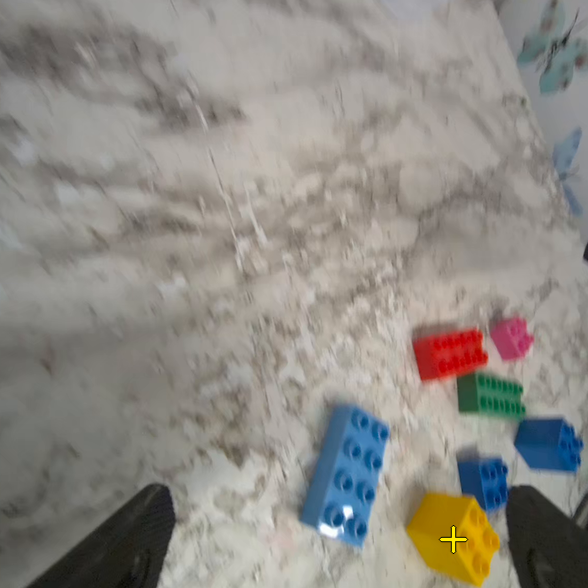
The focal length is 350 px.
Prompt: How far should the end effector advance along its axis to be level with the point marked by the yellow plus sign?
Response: about 6.1 centimeters

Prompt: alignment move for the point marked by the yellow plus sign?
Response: right by 7.0 centimeters / down by 12.2 centimeters

